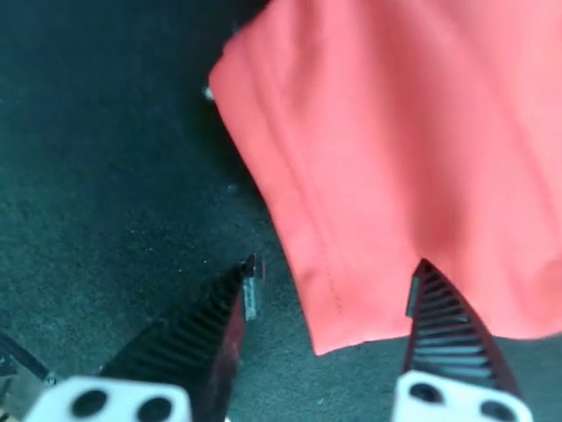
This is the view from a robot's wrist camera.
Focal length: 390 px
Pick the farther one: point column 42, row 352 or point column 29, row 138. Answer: point column 42, row 352
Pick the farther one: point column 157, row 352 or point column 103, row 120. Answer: point column 103, row 120
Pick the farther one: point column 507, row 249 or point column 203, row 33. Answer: point column 507, row 249
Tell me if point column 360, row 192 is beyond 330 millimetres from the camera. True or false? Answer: false
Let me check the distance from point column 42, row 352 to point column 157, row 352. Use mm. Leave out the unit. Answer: 128
